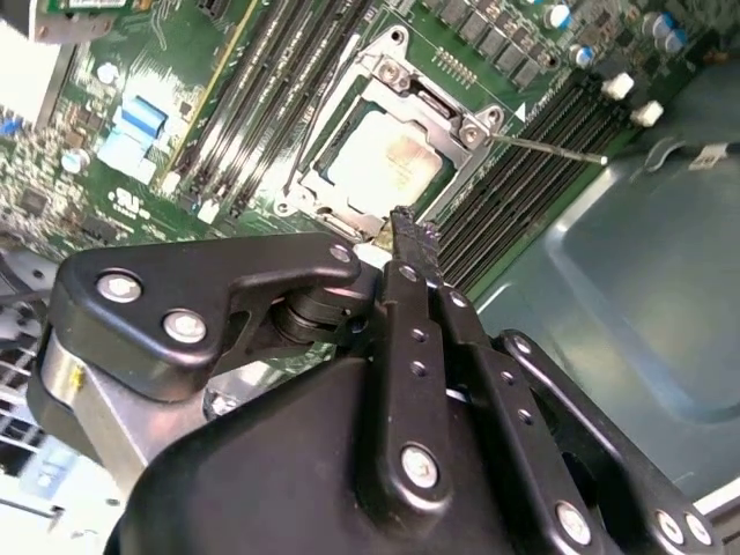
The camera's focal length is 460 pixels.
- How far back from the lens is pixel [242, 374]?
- 12.0 inches.
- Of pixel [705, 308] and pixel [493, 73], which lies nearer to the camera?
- Pixel [705, 308].
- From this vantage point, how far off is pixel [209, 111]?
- 7.9 inches.
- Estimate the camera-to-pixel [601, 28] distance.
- 7.6 inches.
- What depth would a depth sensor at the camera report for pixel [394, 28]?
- 7.4 inches.
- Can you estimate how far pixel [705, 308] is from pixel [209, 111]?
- 8.2 inches.
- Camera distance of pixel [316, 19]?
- 7.3 inches.
